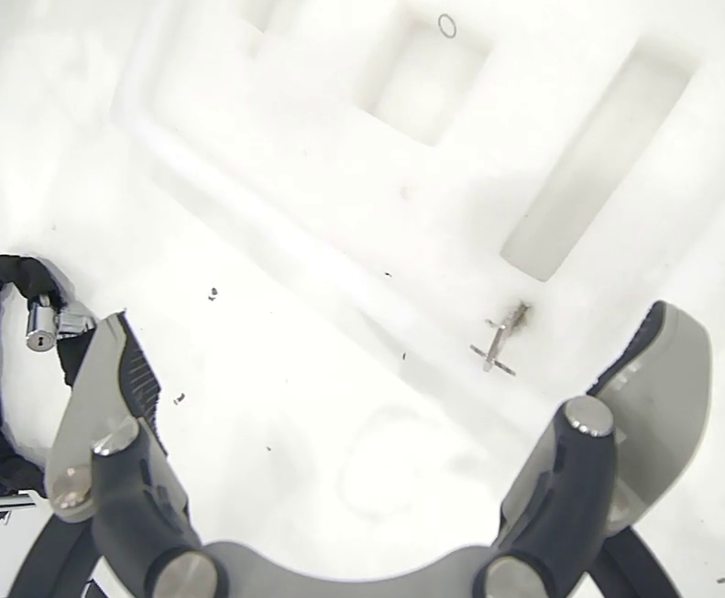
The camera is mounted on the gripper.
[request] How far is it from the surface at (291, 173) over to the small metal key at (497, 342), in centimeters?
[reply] roughly 12.9 cm
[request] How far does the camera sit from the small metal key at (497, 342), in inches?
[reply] The depth is 7.2 in.
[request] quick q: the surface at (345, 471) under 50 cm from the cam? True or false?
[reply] True
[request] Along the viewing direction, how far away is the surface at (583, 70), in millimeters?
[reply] Maybe 167 mm.
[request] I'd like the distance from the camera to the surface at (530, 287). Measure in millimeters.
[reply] Its depth is about 180 mm.
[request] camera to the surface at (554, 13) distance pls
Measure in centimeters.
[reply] Close to 16.9 cm.
